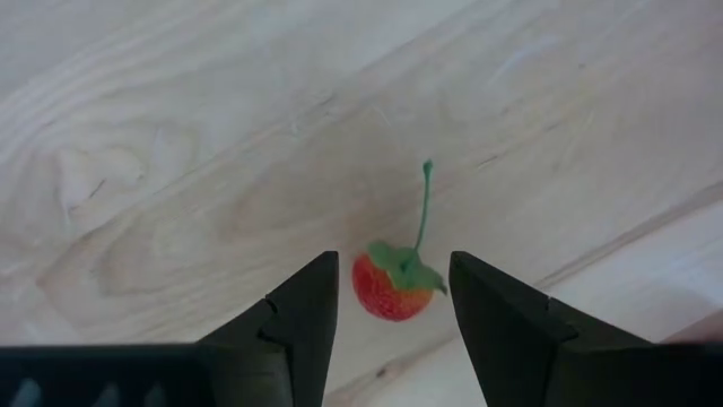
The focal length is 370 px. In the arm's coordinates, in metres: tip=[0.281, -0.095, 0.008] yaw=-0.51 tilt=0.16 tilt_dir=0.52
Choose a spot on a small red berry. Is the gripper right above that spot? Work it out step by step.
Small red berry: pixel (386, 287)
Spot straight below the gripper: (390, 252)
Gap right in the picture ≈ -0.002 m
Gap up in the picture ≈ -0.011 m
Picture right, in the arm's axes = (cos(yaw), sin(yaw)) = (cos(-0.51), sin(-0.51)) = (0.873, -0.488)
Picture up, in the arm's axes = (-sin(yaw), cos(yaw)) = (0.488, 0.873)
Move = gap right × picture right + gap up × picture up = -0.002 × (0.873, -0.488) + (-0.011) × (0.488, 0.873) = (-0.007, -0.009) m
New position = tip + move = (0.281, -0.095) + (-0.007, -0.009) = (0.274, -0.104) m
Length of the move = √((-0.007)² + (-0.009)²) = 0.011 m
Lined up (within 0.02 m)? 0.011 < 0.02, so yes
